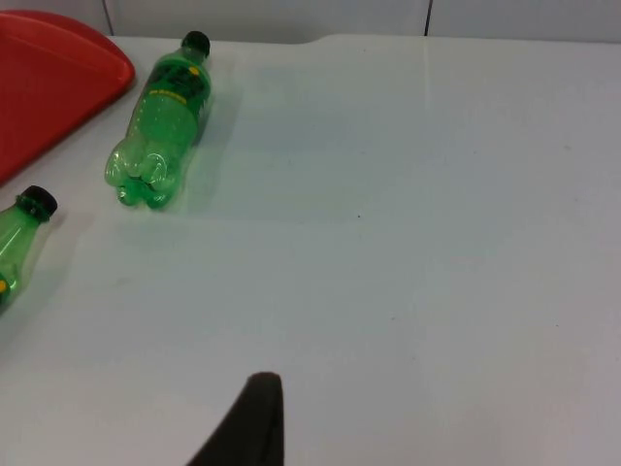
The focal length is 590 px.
The estimated width of the bottle near (x=146, y=162) is six centimetres.
As far as I can tell, the bottle near (x=146, y=162) is fifty-one centimetres from the camera.
Measured from the camera, the red tray near (x=63, y=72) is sixty-seven centimetres away.
